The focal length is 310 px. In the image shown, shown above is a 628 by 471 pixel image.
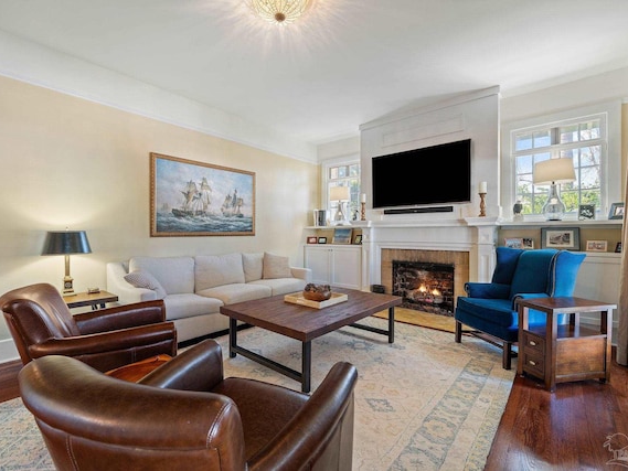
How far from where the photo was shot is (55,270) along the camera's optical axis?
301 cm

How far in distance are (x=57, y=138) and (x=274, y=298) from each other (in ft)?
8.65

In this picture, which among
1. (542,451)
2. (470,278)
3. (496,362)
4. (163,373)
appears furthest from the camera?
(470,278)

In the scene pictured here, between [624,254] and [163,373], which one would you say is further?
[624,254]

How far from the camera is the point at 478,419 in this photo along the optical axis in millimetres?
1866

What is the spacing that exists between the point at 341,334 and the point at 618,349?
2421 millimetres

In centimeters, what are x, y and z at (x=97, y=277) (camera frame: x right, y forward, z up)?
(-231, 328, -45)

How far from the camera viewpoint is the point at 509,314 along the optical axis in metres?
2.51

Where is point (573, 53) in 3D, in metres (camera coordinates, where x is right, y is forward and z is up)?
(2.56, 3.07, 1.80)

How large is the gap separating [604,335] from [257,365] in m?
2.63

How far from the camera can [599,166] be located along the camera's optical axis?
3495 mm

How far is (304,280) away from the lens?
14.9 feet

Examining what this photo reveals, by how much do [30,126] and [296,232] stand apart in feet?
12.5

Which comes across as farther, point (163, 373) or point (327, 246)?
point (327, 246)

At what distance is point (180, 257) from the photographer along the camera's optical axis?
3.84 metres

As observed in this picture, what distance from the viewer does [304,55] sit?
308cm

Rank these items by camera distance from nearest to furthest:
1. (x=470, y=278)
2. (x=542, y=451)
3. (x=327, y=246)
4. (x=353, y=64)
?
(x=542, y=451) → (x=353, y=64) → (x=470, y=278) → (x=327, y=246)

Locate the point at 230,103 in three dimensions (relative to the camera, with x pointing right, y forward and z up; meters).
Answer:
(-1.15, 4.22, 1.81)

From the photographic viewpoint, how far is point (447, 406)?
2.01m

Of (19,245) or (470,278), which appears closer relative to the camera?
(19,245)

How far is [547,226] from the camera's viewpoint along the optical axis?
11.8ft

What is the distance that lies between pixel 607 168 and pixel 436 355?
113 inches

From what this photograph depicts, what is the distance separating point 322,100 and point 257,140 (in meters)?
1.37
